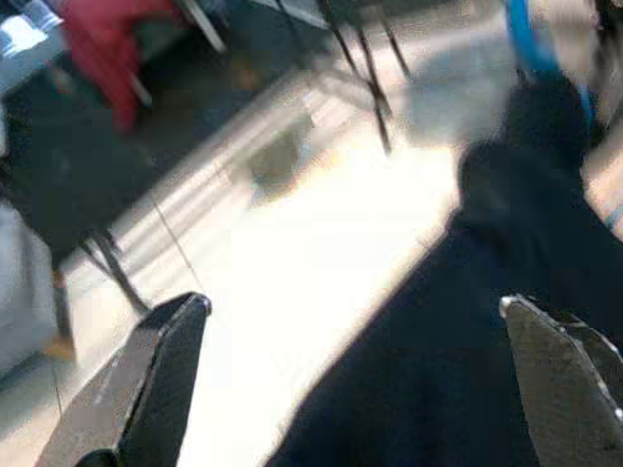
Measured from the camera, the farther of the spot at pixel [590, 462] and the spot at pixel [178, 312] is the spot at pixel [178, 312].
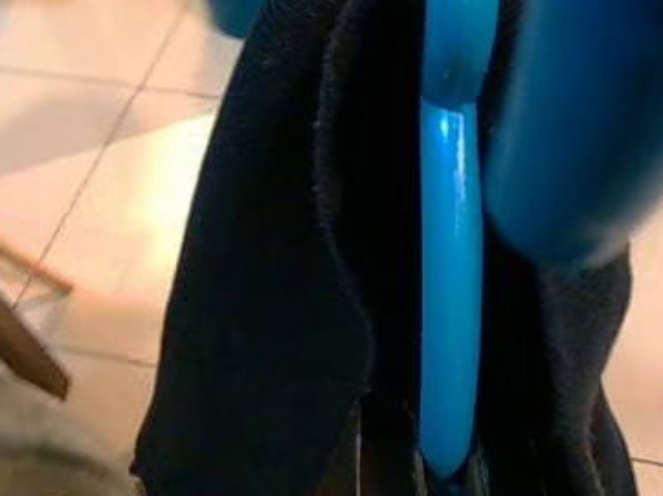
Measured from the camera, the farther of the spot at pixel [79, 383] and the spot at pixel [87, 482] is the spot at pixel [79, 383].
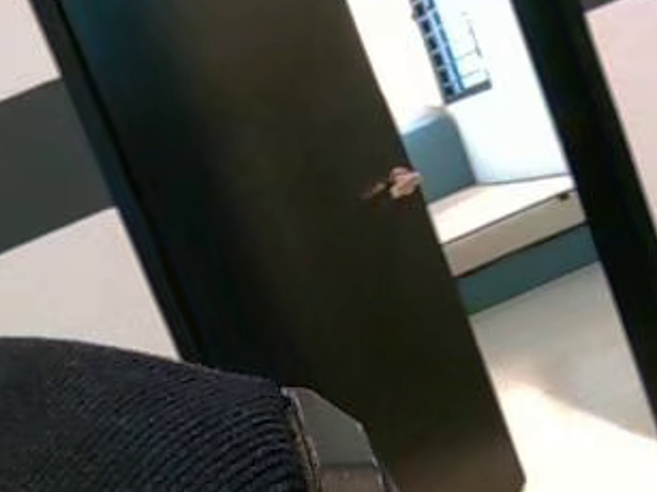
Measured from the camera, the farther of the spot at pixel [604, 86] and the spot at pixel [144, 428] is the spot at pixel [604, 86].
